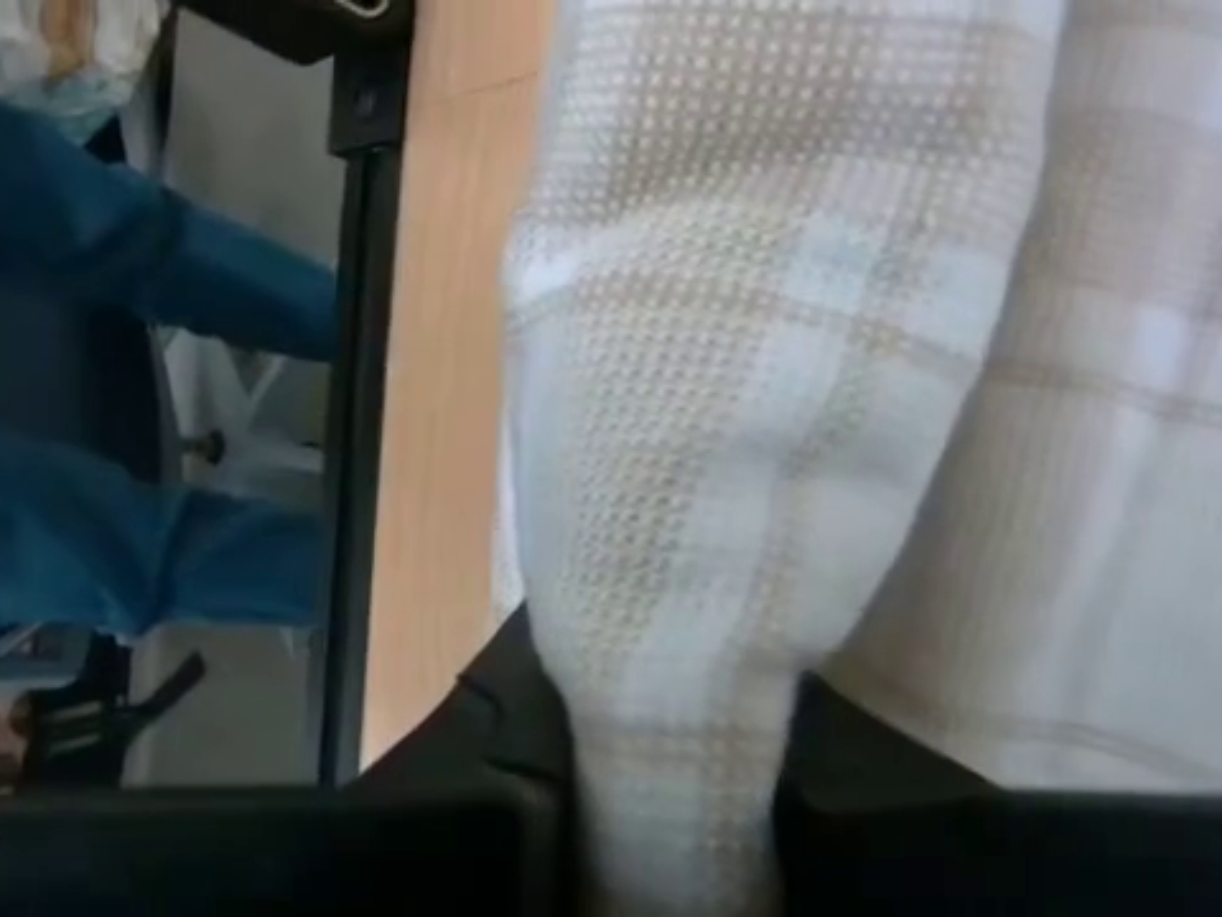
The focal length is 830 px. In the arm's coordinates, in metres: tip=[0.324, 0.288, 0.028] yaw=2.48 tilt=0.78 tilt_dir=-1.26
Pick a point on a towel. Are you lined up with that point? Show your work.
Towel: at (675, 739)
Going straight down, the gripper lands at: (709, 588)
Offset right in the image ≈ 0.026 m, after correcting for the viewing angle (in raw pixels, the point is left of the landing spot)
Offset up in the image ≈ -0.006 m
Image right, in the arm's axes = (cos(yaw), sin(yaw)) = (cos(2.48), sin(2.48)) = (-0.789, 0.614)
Image up, in the arm's axes = (-sin(yaw), cos(yaw)) = (-0.614, -0.789)
Move = offset right × image right + offset up × image up = 0.026 × (-0.789, 0.614) + (-0.006) × (-0.614, -0.789) = (-0.017, 0.021) m
Target = tip + move = (0.324, 0.288) + (-0.017, 0.021) = (0.307, 0.309) m
Distance to move = √((-0.017)² + 0.021²) = 0.027 m
Lined up (within 0.02 m)? 0.027 ≥ 0.02, so no
